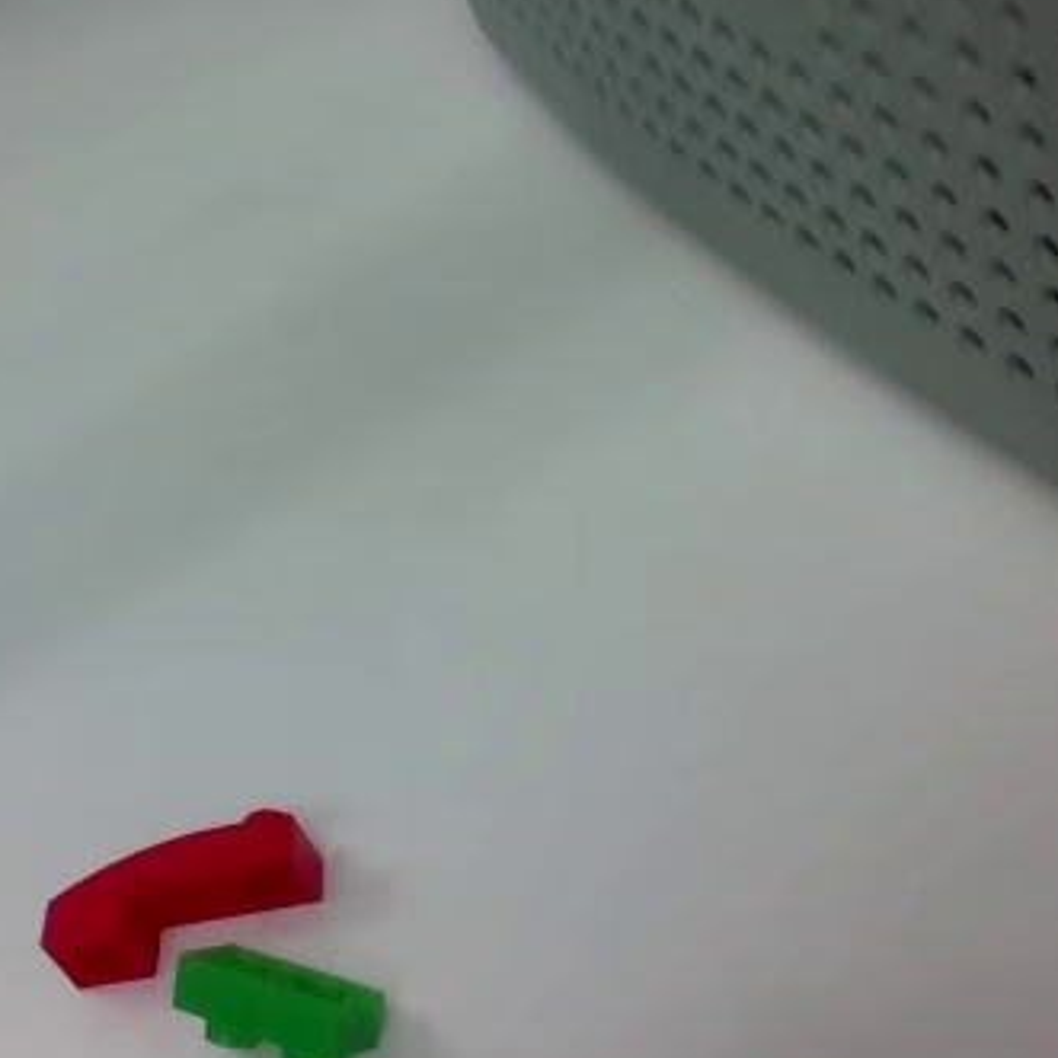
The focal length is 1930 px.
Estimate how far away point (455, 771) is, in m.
0.346
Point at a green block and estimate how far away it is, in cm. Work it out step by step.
Location: (254, 995)
Opposite edges: (176, 980), (377, 1043)
Span in pixels = √((377 - 176)² + (1043 - 980)²) = 211 px
Physical span ≈ 3.5 cm
Depth = focal length · physical span / span in pixels = 1930 · 3.5 / 211 = 32.0 cm
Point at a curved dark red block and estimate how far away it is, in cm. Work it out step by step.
Location: (260, 864)
Opposite edges: (51, 955), (307, 839)
Span in pixels = √((307 - 51)² + (955 - 839)²) = 281 px
Physical span ≈ 4.9 cm
Depth = focal length · physical span / span in pixels = 1930 · 4.9 / 281 = 33.7 cm
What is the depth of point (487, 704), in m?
0.354
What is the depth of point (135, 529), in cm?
42.6
